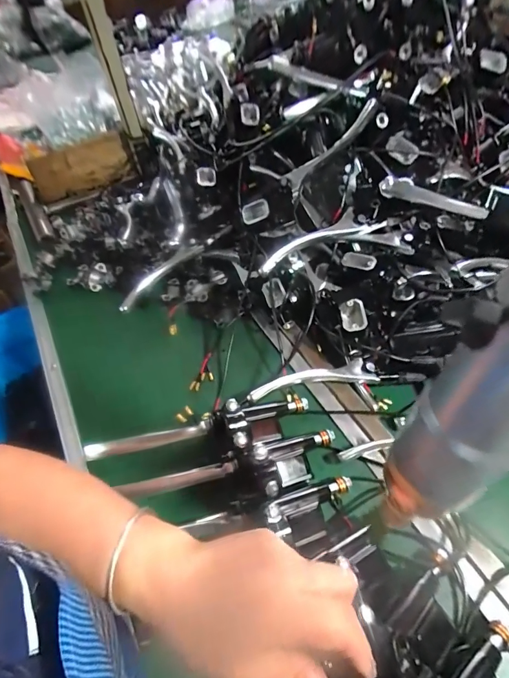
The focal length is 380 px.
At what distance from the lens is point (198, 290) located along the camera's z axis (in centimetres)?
51.7

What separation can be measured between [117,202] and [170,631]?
619 mm

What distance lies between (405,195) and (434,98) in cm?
20.7

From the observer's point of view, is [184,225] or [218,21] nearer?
[184,225]

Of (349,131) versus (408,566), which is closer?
(408,566)

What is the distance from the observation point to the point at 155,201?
1.960ft

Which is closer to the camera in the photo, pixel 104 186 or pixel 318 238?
pixel 318 238

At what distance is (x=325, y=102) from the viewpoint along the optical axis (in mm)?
478

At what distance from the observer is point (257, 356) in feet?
1.563

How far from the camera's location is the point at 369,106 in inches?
16.99

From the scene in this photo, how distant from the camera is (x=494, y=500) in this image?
34.0 centimetres

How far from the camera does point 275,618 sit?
0.651 ft

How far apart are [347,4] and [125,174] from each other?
1.486 feet

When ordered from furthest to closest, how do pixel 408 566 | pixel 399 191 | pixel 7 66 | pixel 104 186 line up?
1. pixel 7 66
2. pixel 104 186
3. pixel 399 191
4. pixel 408 566

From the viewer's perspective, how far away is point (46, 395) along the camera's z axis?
89.0 cm

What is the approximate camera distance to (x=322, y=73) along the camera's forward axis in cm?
51.4

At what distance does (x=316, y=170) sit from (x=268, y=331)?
0.216m

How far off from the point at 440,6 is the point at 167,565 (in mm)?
720

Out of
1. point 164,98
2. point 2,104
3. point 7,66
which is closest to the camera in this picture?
point 164,98

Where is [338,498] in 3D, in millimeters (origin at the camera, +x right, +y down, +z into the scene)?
(79, 151, 356)

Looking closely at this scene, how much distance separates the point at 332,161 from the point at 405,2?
218mm

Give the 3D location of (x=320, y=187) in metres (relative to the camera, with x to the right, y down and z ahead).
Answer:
(0.088, -0.201, 0.503)

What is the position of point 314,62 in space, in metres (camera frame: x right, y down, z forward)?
(0.079, -0.365, 0.500)
